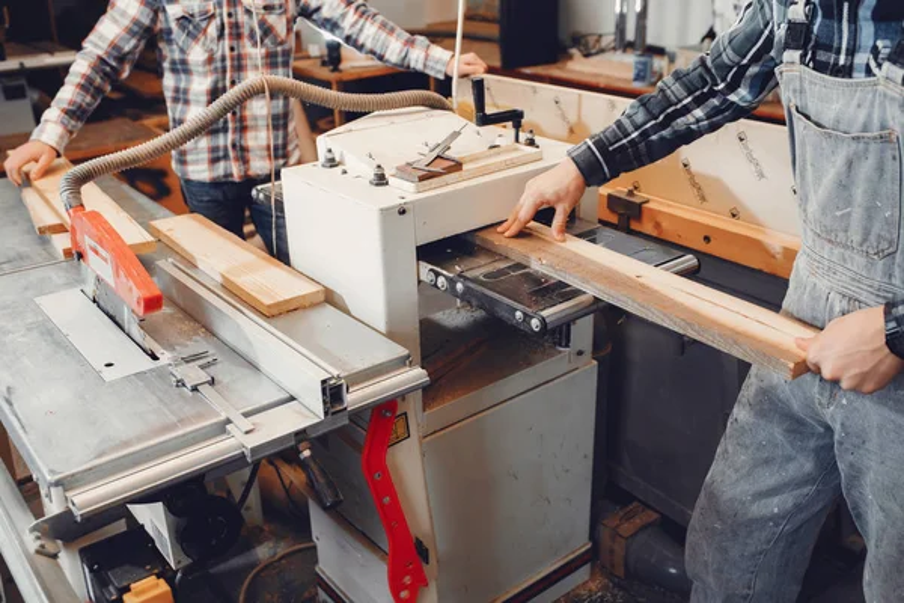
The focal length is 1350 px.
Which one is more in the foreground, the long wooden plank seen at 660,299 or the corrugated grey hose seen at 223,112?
the long wooden plank
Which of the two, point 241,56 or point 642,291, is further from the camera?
point 241,56
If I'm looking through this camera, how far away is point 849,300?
2.67 metres
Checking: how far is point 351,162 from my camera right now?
3.13 metres
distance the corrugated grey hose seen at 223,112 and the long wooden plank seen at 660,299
1.21 metres
